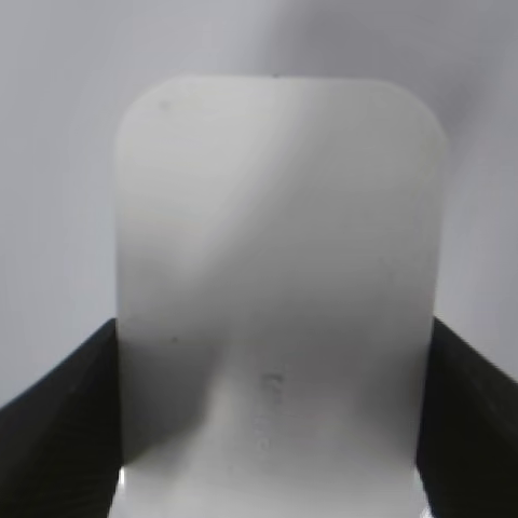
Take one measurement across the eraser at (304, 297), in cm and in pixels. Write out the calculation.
Real span: about 6.0 cm
Edges: (117, 296), (433, 299)
Apparent span = sqrt((433 - 117)^2 + (299 - 296)^2) = 316 px
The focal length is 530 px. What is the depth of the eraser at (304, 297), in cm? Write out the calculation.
Depth = focal length * real span / apparent span = 530 * 6.0 / 316 = 10.1 cm
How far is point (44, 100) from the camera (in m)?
0.233
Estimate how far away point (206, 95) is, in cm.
9.6
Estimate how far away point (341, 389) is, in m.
0.102
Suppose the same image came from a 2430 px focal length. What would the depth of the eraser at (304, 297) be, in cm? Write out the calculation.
Depth = focal length * real span / apparent span = 2430 * 6.0 / 316 = 46.1 cm
